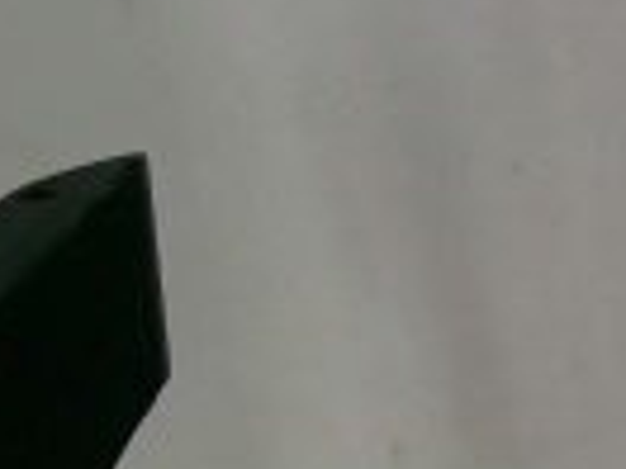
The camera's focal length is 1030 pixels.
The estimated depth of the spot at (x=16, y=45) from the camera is 20 centimetres.
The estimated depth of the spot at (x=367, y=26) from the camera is 20 centimetres.
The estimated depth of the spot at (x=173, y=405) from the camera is 21 centimetres.
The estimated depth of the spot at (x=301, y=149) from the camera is 20 centimetres.
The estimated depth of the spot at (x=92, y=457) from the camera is 9 centimetres.
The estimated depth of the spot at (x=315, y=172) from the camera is 20 centimetres.
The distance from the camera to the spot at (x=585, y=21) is 19 centimetres.
